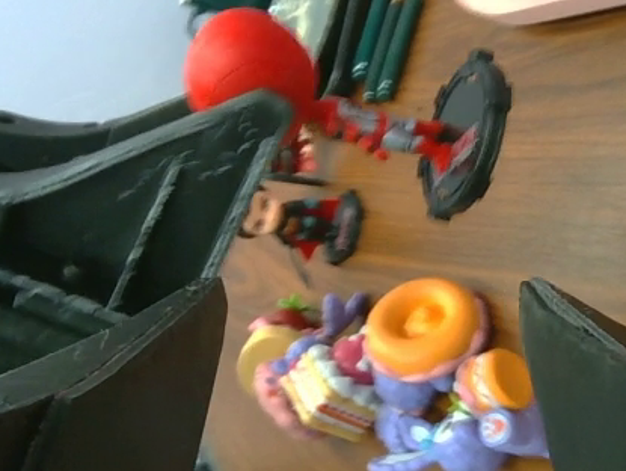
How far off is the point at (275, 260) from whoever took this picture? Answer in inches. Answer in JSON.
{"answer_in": 22.2}
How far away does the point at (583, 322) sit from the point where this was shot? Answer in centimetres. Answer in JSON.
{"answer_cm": 10.5}
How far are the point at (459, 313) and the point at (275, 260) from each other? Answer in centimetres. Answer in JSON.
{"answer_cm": 30.6}
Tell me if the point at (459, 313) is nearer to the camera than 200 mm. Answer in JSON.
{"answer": false}
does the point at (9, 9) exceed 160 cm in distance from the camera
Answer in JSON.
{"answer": false}
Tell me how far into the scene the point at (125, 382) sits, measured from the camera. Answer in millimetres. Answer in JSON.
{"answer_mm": 96}
